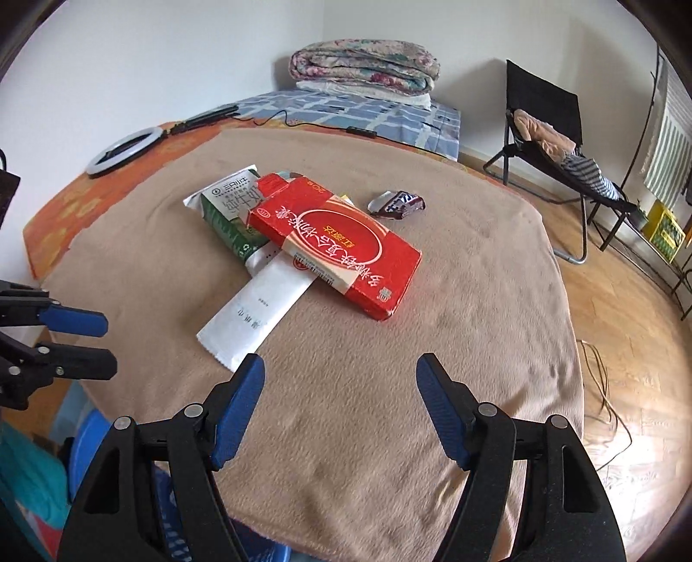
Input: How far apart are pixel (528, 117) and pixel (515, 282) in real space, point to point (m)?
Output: about 1.17 metres
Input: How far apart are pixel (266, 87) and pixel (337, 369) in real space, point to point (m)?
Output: about 1.47 metres
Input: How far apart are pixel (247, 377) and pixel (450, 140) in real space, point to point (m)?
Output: about 0.81 metres
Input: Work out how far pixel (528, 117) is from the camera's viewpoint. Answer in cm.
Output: about 81 centimetres
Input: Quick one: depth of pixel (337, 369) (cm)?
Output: about 18 centimetres
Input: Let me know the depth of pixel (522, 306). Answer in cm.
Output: about 23 centimetres
